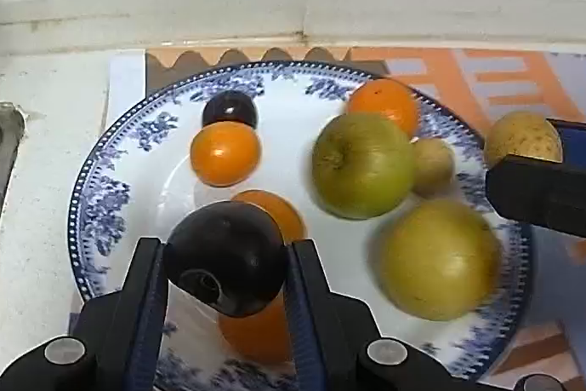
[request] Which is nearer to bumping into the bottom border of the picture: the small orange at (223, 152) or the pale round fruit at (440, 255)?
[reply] The pale round fruit
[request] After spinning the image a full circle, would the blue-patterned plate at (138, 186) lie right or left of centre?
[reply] Left
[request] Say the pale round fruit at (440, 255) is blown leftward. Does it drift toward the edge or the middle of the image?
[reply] The middle
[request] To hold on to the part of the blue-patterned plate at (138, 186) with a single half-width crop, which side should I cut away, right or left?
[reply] Right
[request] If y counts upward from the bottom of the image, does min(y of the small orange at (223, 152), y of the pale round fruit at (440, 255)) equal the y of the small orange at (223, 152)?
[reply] No
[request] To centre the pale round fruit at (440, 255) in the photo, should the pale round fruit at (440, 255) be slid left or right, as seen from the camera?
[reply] Left
